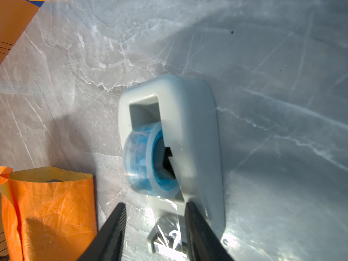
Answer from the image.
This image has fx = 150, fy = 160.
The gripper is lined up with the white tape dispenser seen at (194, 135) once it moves 1 inch to the right and 2 inches up.
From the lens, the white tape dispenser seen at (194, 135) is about 3 inches away.
